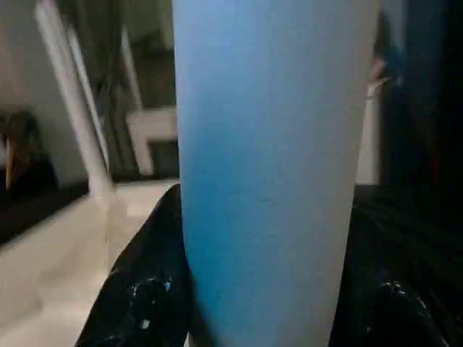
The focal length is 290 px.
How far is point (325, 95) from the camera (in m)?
0.05
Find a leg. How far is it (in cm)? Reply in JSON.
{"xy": [272, 165], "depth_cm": 5.7}
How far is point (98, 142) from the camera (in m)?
0.56
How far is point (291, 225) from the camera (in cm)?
6.2
